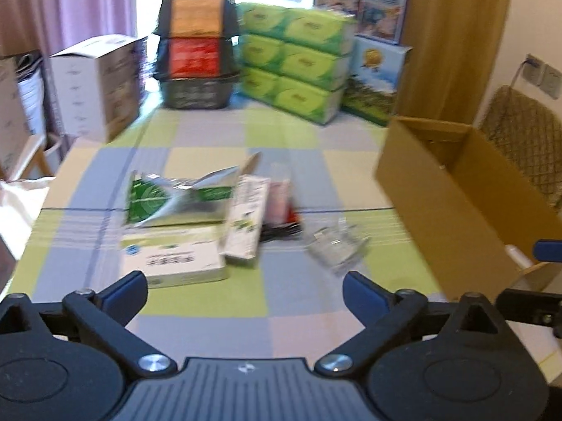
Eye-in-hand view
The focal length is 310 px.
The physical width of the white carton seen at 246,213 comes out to 4.4 cm.
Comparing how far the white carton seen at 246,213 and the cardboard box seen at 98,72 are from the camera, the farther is the cardboard box.
